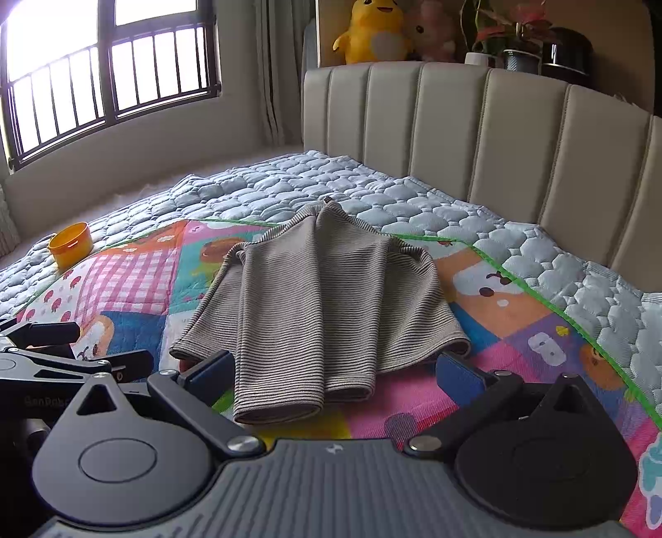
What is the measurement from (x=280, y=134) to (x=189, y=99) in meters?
0.621

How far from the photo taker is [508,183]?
0.564 m

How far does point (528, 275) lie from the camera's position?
43.5 cm

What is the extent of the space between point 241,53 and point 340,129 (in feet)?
3.692

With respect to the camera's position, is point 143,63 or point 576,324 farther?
point 143,63

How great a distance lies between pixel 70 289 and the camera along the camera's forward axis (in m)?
0.410

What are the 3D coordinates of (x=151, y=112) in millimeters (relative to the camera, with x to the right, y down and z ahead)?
(-1037, -956, 1338)

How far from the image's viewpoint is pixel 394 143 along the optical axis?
2.572ft

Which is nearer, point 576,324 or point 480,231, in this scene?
point 576,324

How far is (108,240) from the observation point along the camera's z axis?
0.612m

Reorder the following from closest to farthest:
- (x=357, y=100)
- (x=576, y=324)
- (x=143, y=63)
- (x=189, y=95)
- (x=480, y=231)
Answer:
(x=576, y=324) < (x=480, y=231) < (x=357, y=100) < (x=143, y=63) < (x=189, y=95)

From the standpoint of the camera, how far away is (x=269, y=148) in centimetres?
169.9

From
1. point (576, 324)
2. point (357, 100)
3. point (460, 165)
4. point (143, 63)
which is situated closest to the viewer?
point (576, 324)

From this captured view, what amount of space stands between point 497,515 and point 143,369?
196 mm

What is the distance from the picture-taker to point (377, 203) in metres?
0.659

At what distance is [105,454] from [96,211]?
1565 mm

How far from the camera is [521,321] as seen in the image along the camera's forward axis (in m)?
0.327

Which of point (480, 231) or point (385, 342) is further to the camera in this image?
point (480, 231)

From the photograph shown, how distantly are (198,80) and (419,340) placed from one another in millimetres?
1893

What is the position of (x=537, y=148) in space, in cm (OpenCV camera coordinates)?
(40.8, -26.5, 47.9)

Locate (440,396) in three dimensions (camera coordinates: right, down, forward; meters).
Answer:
(0.099, 0.108, 0.262)

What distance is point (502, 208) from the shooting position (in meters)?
0.599

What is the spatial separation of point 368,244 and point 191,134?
62.47 inches
